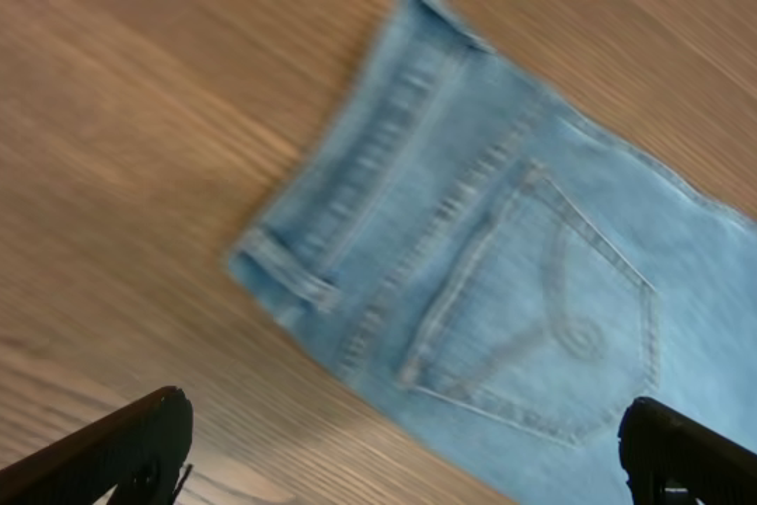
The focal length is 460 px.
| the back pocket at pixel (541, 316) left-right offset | right: 82 millimeters |
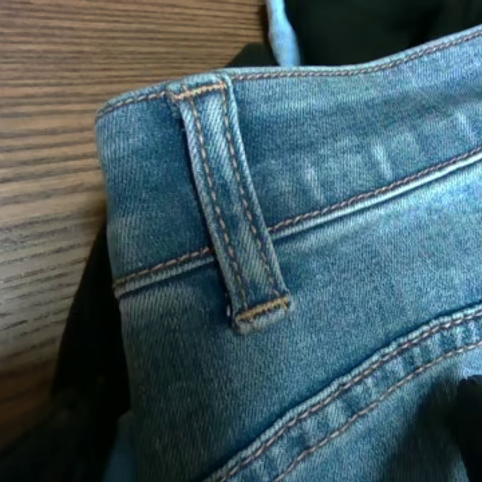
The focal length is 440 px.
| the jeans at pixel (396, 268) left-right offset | right: 24 millimeters |
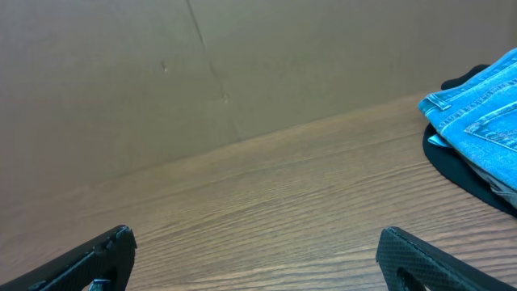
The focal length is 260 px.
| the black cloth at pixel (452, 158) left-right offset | right: 263 millimeters |
